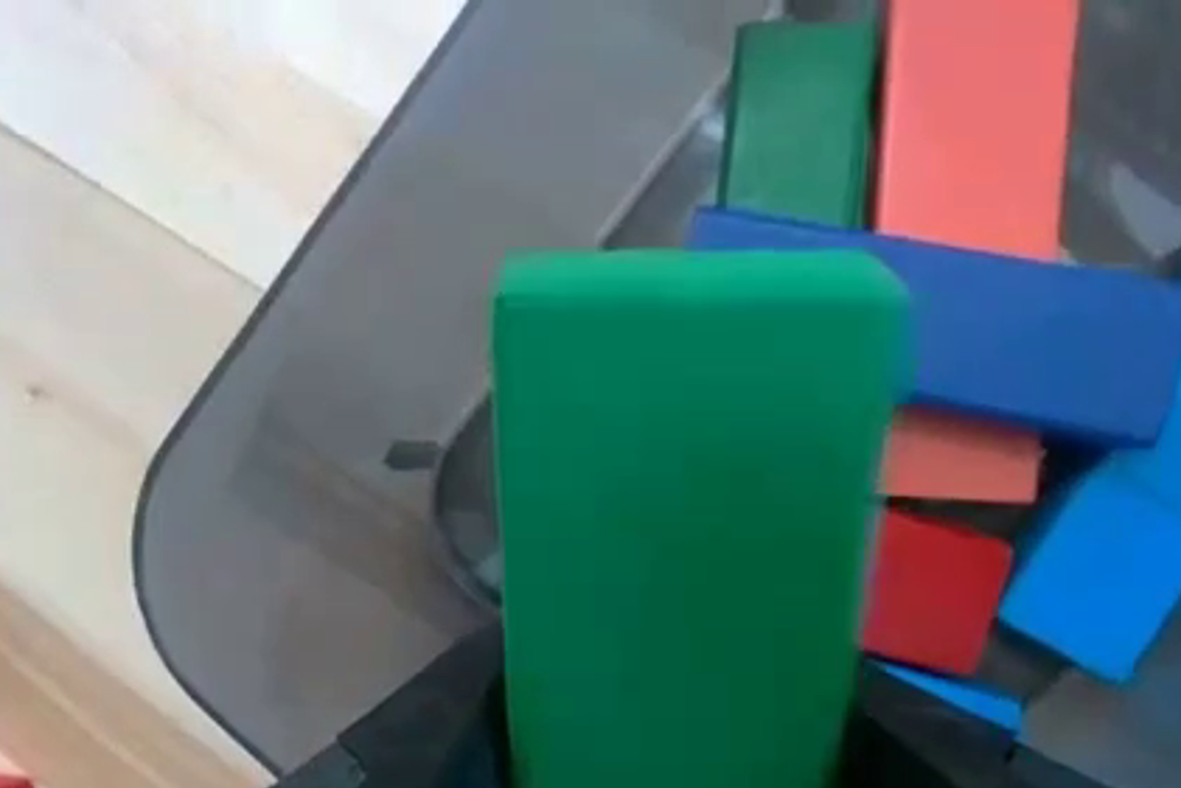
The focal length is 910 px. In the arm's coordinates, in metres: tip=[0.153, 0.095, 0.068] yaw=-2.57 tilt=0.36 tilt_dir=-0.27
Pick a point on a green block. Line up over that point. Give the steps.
Green block: pixel (697, 562)
Going straight down, the gripper lands at: (649, 666)
Offset right in the picture ≈ 0.009 m
Offset up in the picture ≈ 0.017 m
Picture right, in the arm's axes = (cos(yaw), sin(yaw)) = (cos(-2.57), sin(-2.57)) = (-0.841, -0.541)
Picture up, in the arm's axes = (-sin(yaw), cos(yaw)) = (0.541, -0.841)
Move = offset right * picture right + offset up * picture up = 0.009 * (-0.841, -0.541) + 0.017 * (0.541, -0.841) = (0.002, -0.019) m
Goal = tip + move = (0.153, 0.095) + (0.002, -0.019) = (0.155, 0.076) m
Length of the move = sqrt(0.002^2 + (-0.019)^2) = 0.019 m
Lined up to begin with (within 0.02 m)? 0.019 < 0.02, so yes
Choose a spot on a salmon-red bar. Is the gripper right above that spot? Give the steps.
Salmon-red bar: pixel (977, 127)
Going straight down, the gripper lands at: (649, 666)
Offset right in the picture ≈ 0.044 m
Offset up in the picture ≈ 0.078 m
Picture right, in the arm's axes = (cos(yaw), sin(yaw)) = (cos(-2.57), sin(-2.57)) = (-0.841, -0.541)
Picture up, in the arm's axes = (-sin(yaw), cos(yaw)) = (0.541, -0.841)
Move = offset right * picture right + offset up * picture up = 0.044 * (-0.841, -0.541) + 0.078 * (0.541, -0.841) = (0.005, -0.089) m
Goal = tip + move = (0.153, 0.095) + (0.005, -0.089) = (0.158, 0.006) m
Length of the move = sqrt(0.005^2 + (-0.089)^2) = 0.089 m
Lined up (within 0.02 m)? 0.089 >= 0.02, so no
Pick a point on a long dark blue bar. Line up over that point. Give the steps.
Long dark blue bar: pixel (972, 332)
Going straight down, the gripper lands at: (649, 666)
Offset right in the picture ≈ 0.043 m
Offset up in the picture ≈ 0.044 m
Picture right, in the arm's axes = (cos(yaw), sin(yaw)) = (cos(-2.57), sin(-2.57)) = (-0.841, -0.541)
Picture up, in the arm's axes = (-sin(yaw), cos(yaw)) = (0.541, -0.841)
Move = offset right * picture right + offset up * picture up = 0.043 * (-0.841, -0.541) + 0.044 * (0.541, -0.841) = (-0.012, -0.060) m
Goal = tip + move = (0.153, 0.095) + (-0.012, -0.060) = (0.141, 0.035) m
Length of the move = sqrt((-0.012)^2 + (-0.060)^2) = 0.061 m
Lined up to begin with (within 0.02 m)? 0.061 >= 0.02, so no
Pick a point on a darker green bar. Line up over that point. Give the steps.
Darker green bar: pixel (803, 127)
Going straight down, the gripper lands at: (649, 666)
Offset right in the picture ≈ 0.017 m
Offset up in the picture ≈ 0.080 m
Picture right, in the arm's axes = (cos(yaw), sin(yaw)) = (cos(-2.57), sin(-2.57)) = (-0.841, -0.541)
Picture up, in the arm's axes = (-sin(yaw), cos(yaw)) = (0.541, -0.841)
Move = offset right * picture right + offset up * picture up = 0.017 * (-0.841, -0.541) + 0.080 * (0.541, -0.841) = (0.029, -0.076) m
Goal = tip + move = (0.153, 0.095) + (0.029, -0.076) = (0.182, 0.019) m
Length of the move = sqrt(0.029^2 + (-0.076)^2) = 0.081 m
Lined up to begin with (within 0.02 m)? 0.081 >= 0.02, so no
